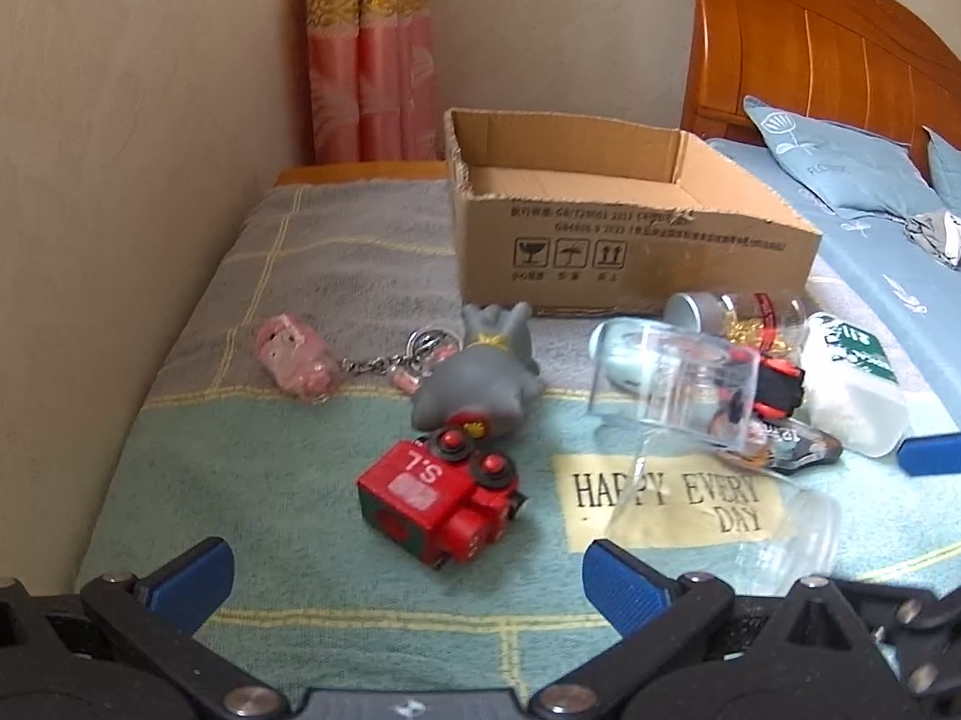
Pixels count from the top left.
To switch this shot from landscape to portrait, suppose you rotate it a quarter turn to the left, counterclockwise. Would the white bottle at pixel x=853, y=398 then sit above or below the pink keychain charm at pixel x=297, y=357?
above
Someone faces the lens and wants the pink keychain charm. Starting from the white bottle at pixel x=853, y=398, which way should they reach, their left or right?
right
